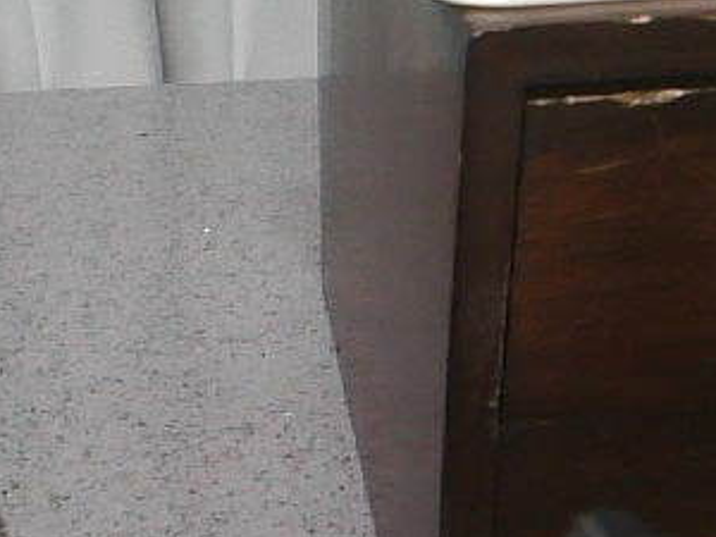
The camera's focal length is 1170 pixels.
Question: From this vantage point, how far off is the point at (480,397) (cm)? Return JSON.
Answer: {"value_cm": 26.1}

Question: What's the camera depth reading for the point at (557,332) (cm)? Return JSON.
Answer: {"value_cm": 25.5}

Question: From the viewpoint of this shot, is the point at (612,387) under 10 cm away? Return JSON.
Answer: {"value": false}

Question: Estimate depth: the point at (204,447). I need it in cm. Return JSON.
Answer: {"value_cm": 43.8}

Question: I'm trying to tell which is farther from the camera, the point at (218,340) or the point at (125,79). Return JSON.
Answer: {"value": "point at (125,79)"}

